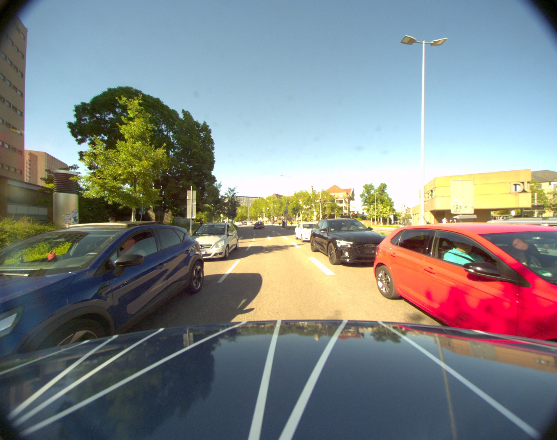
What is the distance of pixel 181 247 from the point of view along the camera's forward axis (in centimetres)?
409

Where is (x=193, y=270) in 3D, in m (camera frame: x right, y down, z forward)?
(-1.89, 1.06, 4.31)

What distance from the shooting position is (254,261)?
838 cm

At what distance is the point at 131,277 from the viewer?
2.37 m

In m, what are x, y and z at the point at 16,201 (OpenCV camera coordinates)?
(-22.49, -1.77, 16.70)

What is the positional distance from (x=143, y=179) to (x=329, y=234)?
7248 millimetres

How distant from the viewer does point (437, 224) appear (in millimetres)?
30772

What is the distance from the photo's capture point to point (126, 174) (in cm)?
671

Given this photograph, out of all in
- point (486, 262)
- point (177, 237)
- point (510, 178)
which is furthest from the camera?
point (510, 178)

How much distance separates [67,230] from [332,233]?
555 inches

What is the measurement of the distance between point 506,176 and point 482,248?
3521cm

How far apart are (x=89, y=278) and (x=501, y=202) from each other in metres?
38.1

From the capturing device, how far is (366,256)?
19.6 ft

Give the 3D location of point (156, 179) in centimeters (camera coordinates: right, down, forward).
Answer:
(-517, -177, 824)

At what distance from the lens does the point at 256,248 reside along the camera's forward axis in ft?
40.5

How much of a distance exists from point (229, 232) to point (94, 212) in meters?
27.5

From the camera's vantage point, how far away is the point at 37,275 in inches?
92.4

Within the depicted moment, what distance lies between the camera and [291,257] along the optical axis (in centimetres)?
904

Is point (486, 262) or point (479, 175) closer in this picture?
point (486, 262)

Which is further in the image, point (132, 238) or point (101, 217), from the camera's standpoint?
point (101, 217)

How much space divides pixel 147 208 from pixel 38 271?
5.97m

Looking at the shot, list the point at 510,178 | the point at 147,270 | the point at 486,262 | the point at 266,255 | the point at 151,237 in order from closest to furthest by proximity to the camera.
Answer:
the point at 486,262 → the point at 147,270 → the point at 151,237 → the point at 266,255 → the point at 510,178

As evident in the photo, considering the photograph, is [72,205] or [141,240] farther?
[72,205]
